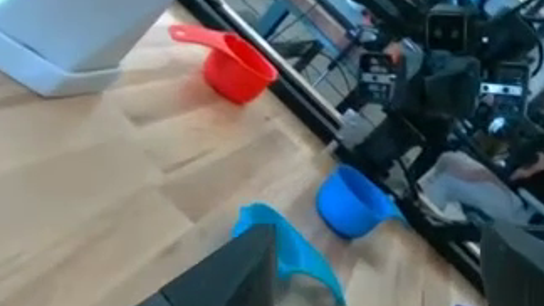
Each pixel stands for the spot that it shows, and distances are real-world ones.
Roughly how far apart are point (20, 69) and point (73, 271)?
0.16 m

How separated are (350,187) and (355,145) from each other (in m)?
0.17

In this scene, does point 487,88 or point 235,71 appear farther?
point 235,71

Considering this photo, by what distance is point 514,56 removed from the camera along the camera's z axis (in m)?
0.58

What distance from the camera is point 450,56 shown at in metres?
0.57

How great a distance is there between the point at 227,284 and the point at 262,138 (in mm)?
547

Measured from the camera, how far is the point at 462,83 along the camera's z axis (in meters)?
0.53

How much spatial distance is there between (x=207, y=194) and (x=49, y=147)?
0.428ft

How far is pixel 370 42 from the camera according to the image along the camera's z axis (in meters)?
1.88

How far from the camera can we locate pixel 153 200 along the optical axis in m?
0.40

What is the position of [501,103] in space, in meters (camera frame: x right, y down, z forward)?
(0.241, -0.052, 0.548)

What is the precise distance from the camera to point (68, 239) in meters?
0.32

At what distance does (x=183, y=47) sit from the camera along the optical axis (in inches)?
26.29

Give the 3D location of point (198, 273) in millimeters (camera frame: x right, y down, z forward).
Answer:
(-11, 18, 83)

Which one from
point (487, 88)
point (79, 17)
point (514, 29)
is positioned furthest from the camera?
point (514, 29)

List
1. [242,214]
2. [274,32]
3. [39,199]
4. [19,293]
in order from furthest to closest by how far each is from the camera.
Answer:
[274,32]
[242,214]
[39,199]
[19,293]

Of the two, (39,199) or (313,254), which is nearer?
(39,199)

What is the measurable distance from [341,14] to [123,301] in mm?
1736

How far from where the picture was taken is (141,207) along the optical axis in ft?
1.27

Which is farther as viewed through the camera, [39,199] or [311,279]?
[311,279]

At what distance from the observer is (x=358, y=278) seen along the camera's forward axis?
0.52 m

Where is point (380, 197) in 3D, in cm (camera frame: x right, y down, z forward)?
(12.3, 5.0, 60.5)

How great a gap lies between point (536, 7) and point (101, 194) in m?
0.58
